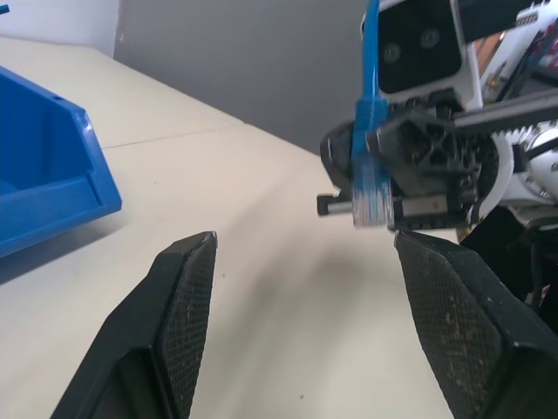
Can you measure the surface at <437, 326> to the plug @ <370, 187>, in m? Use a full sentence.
A straight line from the surface at <437, 326> to the plug @ <370, 187> would be 0.053 metres long.

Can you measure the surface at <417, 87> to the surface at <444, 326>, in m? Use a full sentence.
A straight line from the surface at <417, 87> to the surface at <444, 326> would be 0.130 metres long.

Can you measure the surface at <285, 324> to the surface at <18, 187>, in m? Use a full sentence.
A straight line from the surface at <285, 324> to the surface at <18, 187> would be 0.196 metres long.

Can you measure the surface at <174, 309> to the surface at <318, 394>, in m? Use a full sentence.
A straight line from the surface at <174, 309> to the surface at <318, 394> would be 0.148 metres long.

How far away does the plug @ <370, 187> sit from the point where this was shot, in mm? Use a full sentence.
The z-distance from the camera to the plug @ <370, 187> is 117 millimetres.

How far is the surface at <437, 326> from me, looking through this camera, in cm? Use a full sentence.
Seen from the camera, the surface at <437, 326> lies at a depth of 7.7 centimetres.

